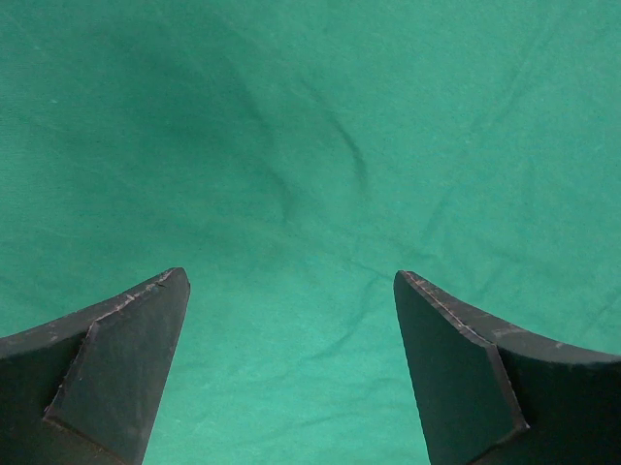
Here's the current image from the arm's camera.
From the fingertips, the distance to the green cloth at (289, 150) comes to 0.093 m.
